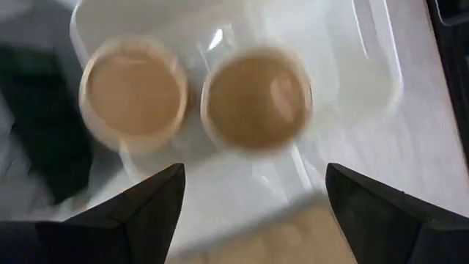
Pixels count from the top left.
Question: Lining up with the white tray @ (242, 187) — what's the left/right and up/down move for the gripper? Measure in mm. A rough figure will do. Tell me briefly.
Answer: About 4 millimeters left and 83 millimeters down.

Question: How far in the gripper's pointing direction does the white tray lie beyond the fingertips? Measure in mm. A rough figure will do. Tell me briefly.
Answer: The white tray is 120 millimeters ahead.

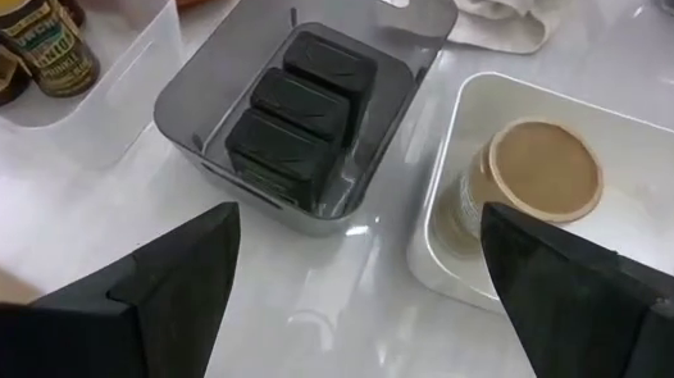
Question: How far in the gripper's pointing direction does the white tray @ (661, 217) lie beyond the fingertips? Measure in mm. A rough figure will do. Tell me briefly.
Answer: The white tray @ (661, 217) is 190 millimeters ahead.

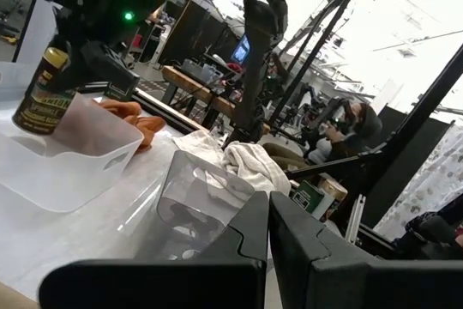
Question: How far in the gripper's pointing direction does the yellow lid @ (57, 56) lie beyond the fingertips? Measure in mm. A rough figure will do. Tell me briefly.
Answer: The yellow lid @ (57, 56) is 254 millimeters ahead.

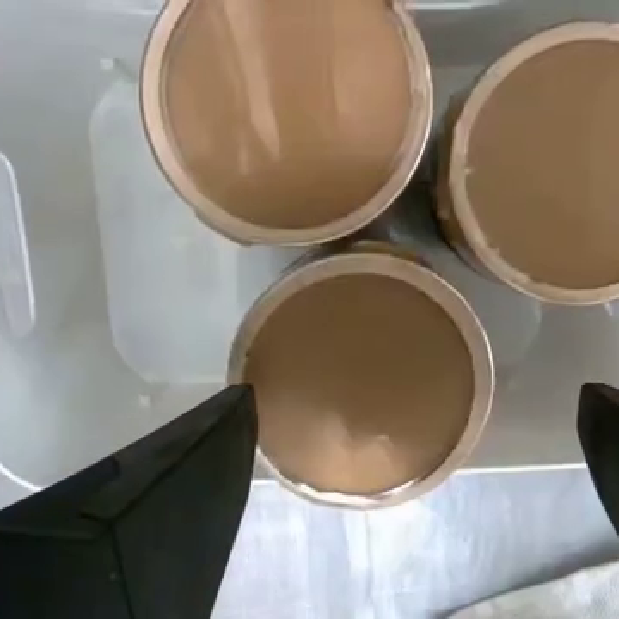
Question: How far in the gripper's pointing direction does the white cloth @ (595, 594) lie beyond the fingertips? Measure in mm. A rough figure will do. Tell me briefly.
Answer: The white cloth is 101 millimeters ahead.

